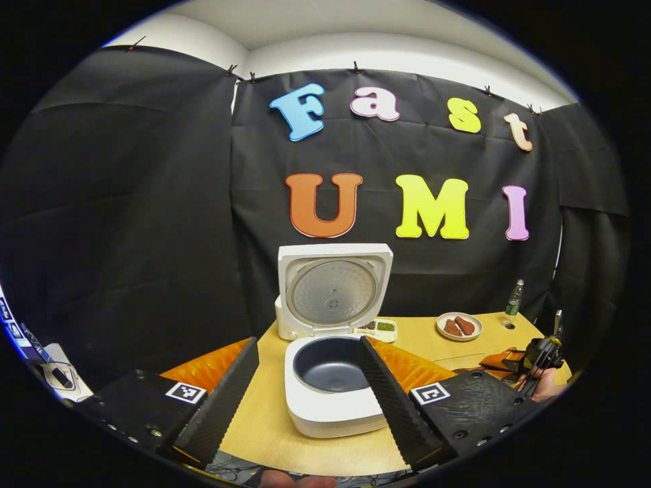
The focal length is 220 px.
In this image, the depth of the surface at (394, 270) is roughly 88 cm.
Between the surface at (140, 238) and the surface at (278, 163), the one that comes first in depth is the surface at (140, 238).
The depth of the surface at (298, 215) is 89 cm.
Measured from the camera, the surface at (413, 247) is 86 cm away.
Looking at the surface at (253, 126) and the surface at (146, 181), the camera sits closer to the surface at (146, 181).
